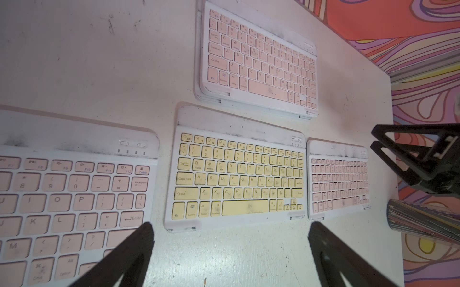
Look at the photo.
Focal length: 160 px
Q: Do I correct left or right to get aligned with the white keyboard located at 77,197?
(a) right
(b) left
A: b
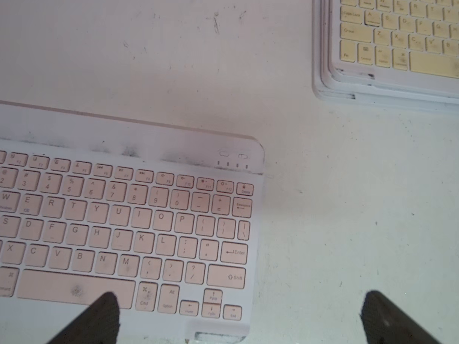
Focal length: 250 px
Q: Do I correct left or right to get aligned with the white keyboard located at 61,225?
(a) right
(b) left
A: b
